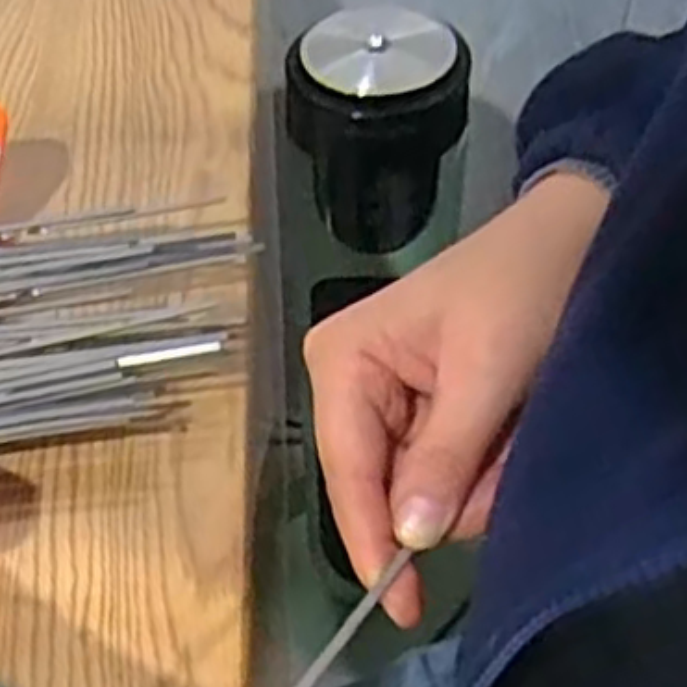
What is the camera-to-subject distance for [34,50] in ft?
2.035

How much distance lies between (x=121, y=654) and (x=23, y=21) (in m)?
0.408

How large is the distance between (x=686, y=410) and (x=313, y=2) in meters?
0.707

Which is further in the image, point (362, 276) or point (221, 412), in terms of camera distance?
point (362, 276)

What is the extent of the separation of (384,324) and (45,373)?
15.0 centimetres

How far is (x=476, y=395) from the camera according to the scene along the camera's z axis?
334 millimetres

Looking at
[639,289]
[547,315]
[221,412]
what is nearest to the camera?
[639,289]

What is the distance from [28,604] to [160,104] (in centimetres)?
30.7

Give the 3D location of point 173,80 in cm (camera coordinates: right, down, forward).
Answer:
(-9.5, -14.7, 61.3)

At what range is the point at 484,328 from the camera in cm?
33.7

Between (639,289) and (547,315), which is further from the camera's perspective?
(547,315)

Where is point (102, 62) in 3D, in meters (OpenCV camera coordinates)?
(-0.137, -0.160, 0.620)

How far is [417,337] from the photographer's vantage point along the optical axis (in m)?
0.347

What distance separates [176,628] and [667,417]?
20.3 cm

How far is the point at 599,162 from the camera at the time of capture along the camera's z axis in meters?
0.372

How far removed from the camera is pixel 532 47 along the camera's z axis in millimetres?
971

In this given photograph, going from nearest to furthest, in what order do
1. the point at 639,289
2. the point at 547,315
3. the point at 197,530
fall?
the point at 639,289
the point at 547,315
the point at 197,530

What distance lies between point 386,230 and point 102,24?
24.3cm

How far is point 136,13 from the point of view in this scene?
65.1 centimetres

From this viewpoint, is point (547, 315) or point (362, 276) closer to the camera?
point (547, 315)

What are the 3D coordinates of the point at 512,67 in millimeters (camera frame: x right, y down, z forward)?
(141, -236, 976)

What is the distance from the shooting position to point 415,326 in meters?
0.348

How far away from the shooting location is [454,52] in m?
0.718
